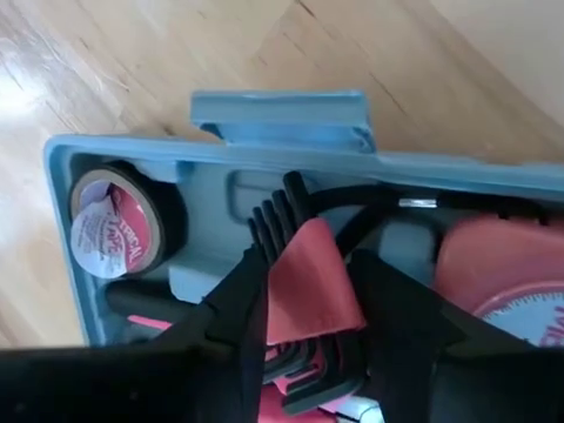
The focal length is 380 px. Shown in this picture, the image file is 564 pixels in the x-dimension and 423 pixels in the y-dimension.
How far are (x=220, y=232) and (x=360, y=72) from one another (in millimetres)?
69

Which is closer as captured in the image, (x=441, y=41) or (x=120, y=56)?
(x=441, y=41)

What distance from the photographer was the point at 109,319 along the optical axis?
157 millimetres

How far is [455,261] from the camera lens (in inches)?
3.39

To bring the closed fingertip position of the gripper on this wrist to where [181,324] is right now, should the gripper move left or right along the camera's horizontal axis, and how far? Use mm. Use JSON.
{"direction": "left", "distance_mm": 27}

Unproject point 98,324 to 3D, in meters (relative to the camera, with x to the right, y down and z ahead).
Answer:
(-0.076, 0.047, 0.156)

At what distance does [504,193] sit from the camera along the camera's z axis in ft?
0.27

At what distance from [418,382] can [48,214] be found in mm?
189

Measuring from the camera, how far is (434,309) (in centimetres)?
7.4

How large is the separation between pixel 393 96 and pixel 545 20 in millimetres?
36

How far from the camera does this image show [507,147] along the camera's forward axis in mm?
95

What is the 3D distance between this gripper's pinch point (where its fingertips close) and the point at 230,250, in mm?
37

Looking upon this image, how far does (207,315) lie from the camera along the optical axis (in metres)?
0.07

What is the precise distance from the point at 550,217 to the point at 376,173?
0.04 metres

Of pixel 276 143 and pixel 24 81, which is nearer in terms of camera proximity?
pixel 276 143

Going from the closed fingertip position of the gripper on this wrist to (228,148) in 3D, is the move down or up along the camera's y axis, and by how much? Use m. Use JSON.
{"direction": "up", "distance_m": 0.036}

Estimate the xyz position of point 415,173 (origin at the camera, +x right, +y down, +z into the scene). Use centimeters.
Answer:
(3.0, -0.9, 8.6)

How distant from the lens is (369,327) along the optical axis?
0.09 meters

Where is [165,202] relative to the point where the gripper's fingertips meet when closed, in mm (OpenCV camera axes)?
(-49, -22, 20)

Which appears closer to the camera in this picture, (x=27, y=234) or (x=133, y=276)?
(x=133, y=276)

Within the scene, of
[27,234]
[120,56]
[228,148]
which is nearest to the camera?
[228,148]

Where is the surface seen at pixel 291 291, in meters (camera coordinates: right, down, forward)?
(0.002, 0.020, 0.094)

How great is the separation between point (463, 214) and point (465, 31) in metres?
0.04

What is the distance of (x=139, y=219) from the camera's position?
0.13 metres

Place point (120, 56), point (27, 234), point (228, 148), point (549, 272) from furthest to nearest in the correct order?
point (27, 234), point (120, 56), point (228, 148), point (549, 272)

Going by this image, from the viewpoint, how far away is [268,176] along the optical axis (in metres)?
0.12

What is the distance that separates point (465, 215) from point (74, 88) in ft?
0.50
